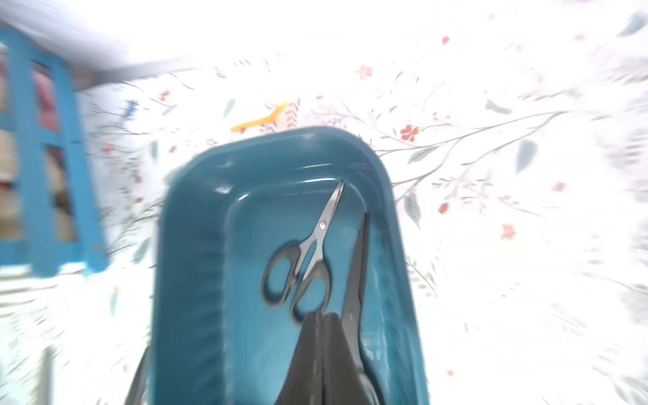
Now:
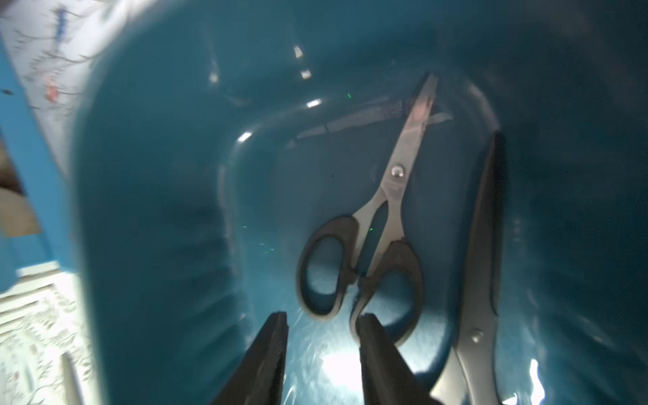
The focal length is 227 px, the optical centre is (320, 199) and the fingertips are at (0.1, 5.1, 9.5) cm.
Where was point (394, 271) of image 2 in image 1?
[317, 278]
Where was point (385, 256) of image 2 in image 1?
[313, 269]
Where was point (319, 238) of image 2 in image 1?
[279, 257]
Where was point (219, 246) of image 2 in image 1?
[219, 257]
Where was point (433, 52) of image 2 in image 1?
[343, 172]
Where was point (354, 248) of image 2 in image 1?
[297, 264]
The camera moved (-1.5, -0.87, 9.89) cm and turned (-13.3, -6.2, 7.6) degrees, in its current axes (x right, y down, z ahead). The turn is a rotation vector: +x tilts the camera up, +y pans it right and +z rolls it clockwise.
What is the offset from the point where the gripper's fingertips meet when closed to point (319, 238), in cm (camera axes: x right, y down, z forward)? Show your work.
Match in image 1: (279, 257)
Lens distortion: small, but non-square pixels can throw off triangulation
Depth ≈ 12.3 cm
Right of the camera = (x − centre x) × depth ÷ focal length = (319 − 320) × 12.3 ÷ 227 = -0.1 cm
Down from the camera = (y − centre y) × depth ÷ focal length = (238 − 199) × 12.3 ÷ 227 = 2.1 cm
Offset = (right, down, depth) − fingertips = (-0.1, 2.1, 12.3) − (0.1, 5.1, 9.5) = (-0.2, -3.0, 2.8) cm
Would the fingertips close on that exact spot? no
